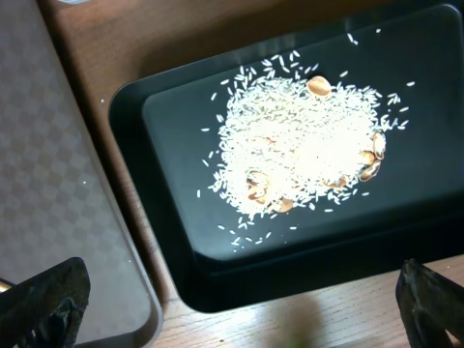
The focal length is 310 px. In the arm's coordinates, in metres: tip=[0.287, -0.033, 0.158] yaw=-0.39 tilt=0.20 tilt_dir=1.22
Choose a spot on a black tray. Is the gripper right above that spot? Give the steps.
Black tray: at (449, 207)
Going straight down, the gripper lands at: (241, 169)
Gap right in the image ≈ 0.175 m
Gap up in the image ≈ -0.031 m
Image right, in the arm's axes = (cos(yaw), sin(yaw)) = (cos(-0.39), sin(-0.39)) = (0.925, -0.380)
Image up, in the arm's axes = (-sin(yaw), cos(yaw)) = (0.380, 0.925)
Move = gap right * image right + gap up * image up = 0.175 * (0.925, -0.380) + (-0.031) * (0.380, 0.925) = (0.150, -0.095) m
Target = tip + move = (0.287, -0.033) + (0.150, -0.095) = (0.437, -0.128) m
Length of the move = sqrt(0.150^2 + (-0.095)^2) = 0.178 m
Lined up (within 0.02 m)? 0.178 >= 0.02, so no
